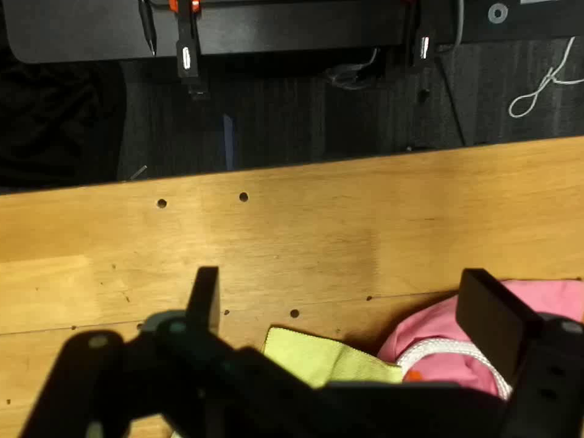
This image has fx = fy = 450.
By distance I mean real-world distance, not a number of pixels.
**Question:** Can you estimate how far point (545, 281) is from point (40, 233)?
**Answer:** 0.51 metres.

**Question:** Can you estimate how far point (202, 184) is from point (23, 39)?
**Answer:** 0.24 metres.

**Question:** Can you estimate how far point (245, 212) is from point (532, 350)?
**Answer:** 0.35 metres.

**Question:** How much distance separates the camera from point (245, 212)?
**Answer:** 0.44 metres.

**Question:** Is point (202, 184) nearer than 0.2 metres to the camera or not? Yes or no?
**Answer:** No.

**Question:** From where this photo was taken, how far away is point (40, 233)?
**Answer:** 0.42 metres.

